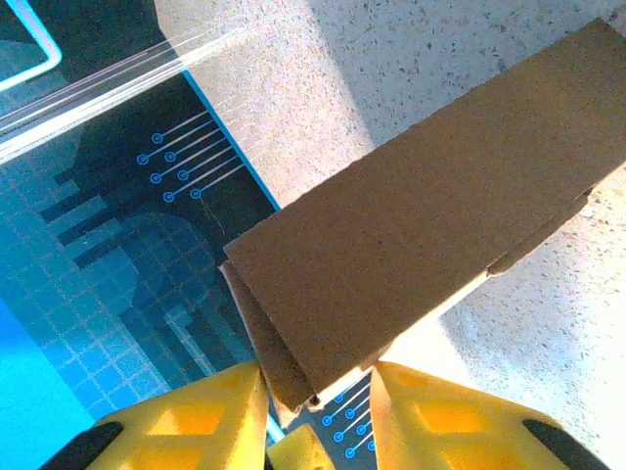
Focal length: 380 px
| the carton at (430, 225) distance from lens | 9.1 cm |
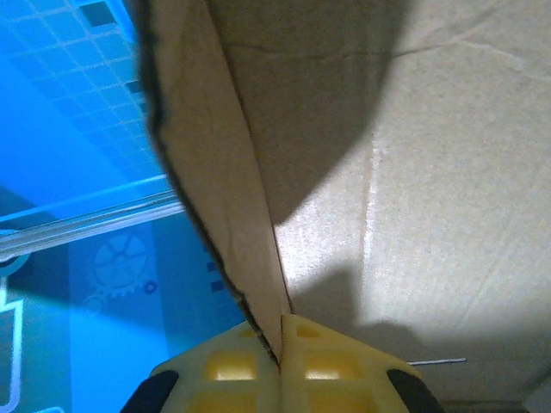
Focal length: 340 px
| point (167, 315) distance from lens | 67.7 cm |
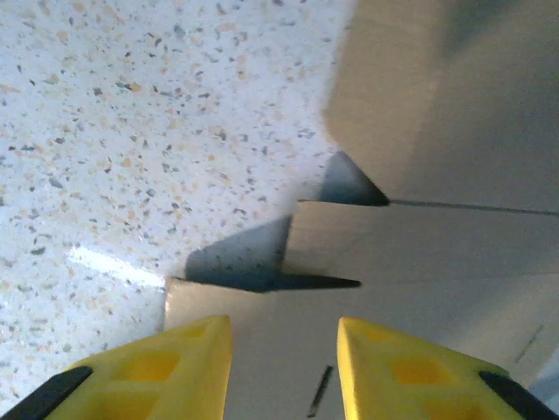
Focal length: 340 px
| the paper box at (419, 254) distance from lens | 19.0 cm |
